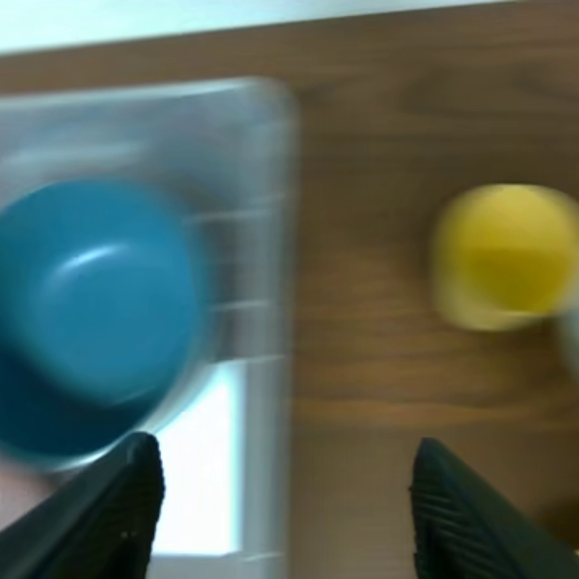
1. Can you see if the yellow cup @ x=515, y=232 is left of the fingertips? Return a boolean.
false
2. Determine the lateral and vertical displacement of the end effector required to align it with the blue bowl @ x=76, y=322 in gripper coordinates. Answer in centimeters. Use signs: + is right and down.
[-14.3, 10.2]
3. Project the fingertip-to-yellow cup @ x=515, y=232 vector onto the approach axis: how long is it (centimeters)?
23.5
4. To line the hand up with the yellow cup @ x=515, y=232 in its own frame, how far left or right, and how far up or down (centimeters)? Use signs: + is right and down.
[14.3, 3.1]
